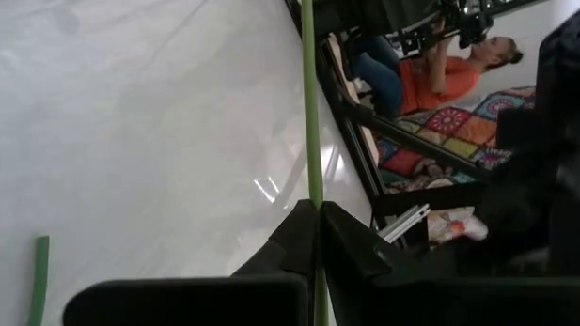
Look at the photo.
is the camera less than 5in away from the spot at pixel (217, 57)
no
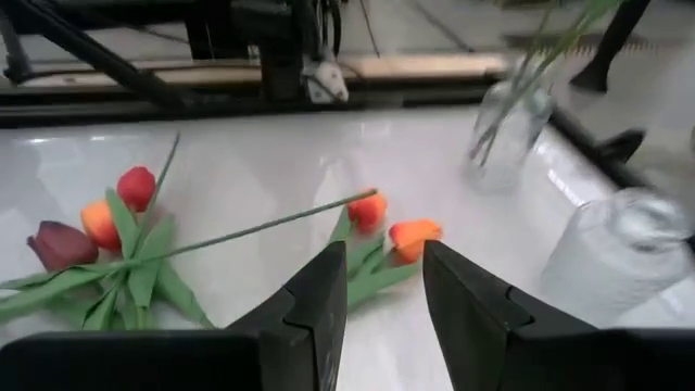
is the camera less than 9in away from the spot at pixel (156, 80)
no
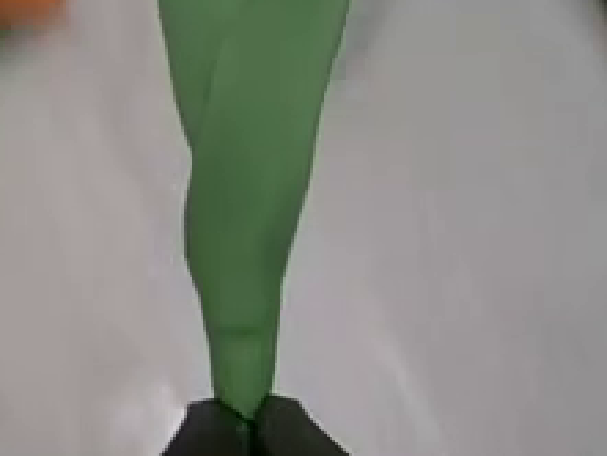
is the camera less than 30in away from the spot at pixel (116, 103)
yes
